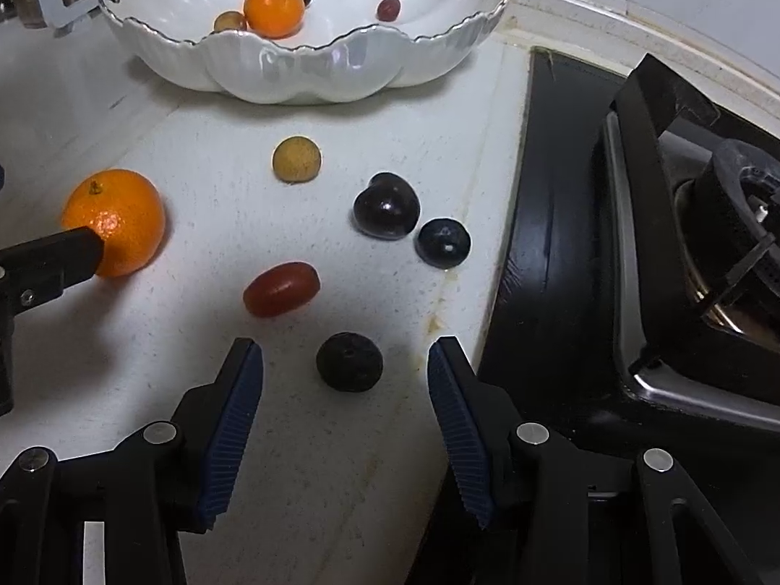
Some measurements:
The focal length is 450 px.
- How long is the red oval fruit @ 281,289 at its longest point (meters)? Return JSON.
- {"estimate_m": 0.030}
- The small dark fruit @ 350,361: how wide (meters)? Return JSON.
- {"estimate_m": 0.023}
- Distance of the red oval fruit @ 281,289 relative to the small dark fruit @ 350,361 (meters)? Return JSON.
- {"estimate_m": 0.038}
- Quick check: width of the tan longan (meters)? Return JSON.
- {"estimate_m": 0.024}
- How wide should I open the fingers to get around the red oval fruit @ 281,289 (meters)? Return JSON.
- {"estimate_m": 0.018}
